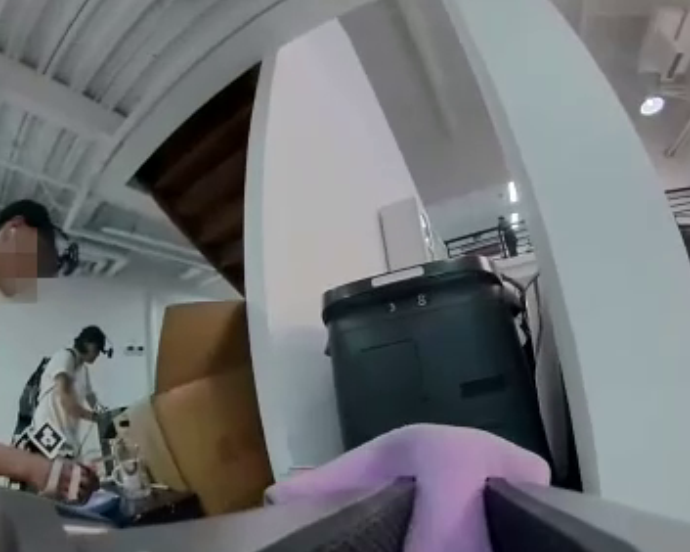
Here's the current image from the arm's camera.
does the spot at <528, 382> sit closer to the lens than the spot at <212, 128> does Yes.
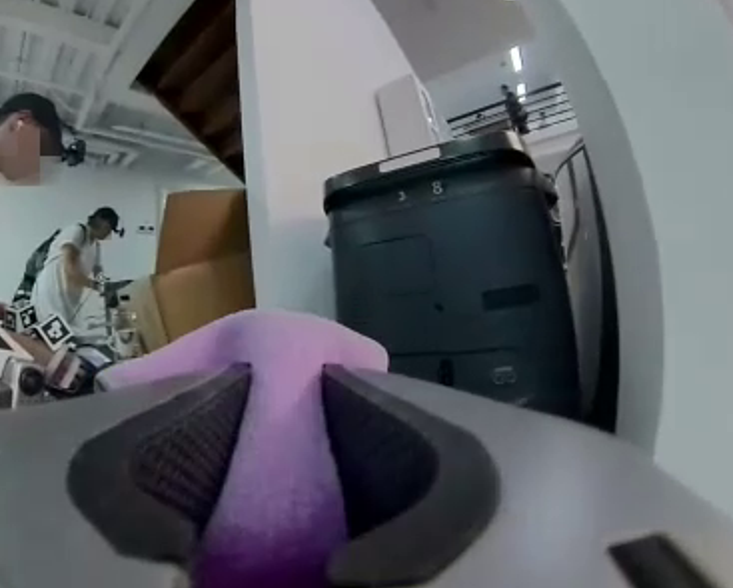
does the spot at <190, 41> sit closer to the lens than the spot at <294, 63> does No.
